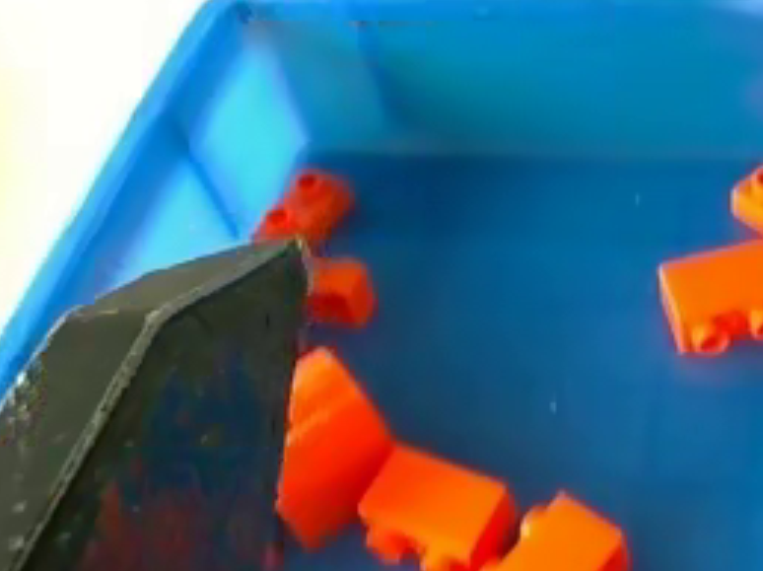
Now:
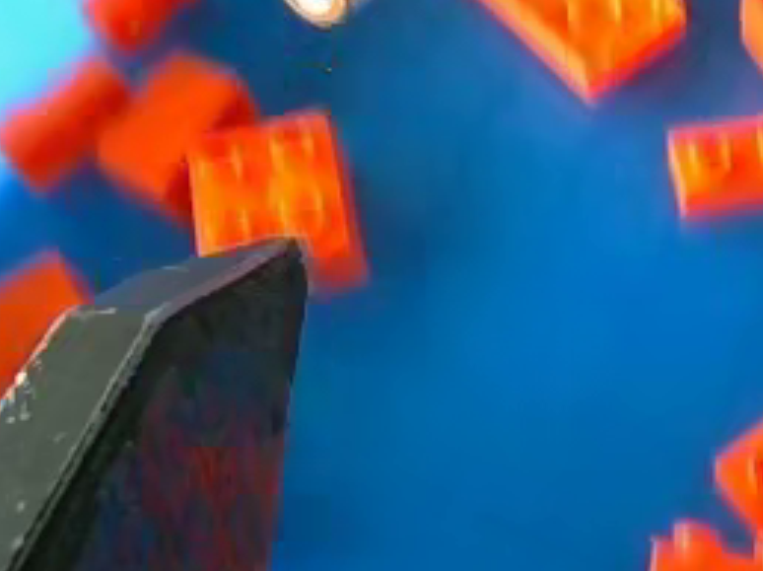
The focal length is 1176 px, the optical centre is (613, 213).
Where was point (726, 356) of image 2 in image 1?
out of view
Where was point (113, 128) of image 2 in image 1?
out of view
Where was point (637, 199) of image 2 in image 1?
out of view
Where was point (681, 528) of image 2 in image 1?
out of view
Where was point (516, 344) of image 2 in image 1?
out of view
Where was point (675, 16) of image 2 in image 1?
out of view
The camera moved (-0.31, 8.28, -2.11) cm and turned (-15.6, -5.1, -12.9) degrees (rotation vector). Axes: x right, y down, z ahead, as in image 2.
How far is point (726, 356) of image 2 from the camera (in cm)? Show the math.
Match in image 1: out of view, so can't triangulate
Depth ≈ 23.3 cm
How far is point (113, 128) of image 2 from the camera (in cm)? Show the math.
Match in image 1: out of view, so can't triangulate
Depth ≈ 25.8 cm
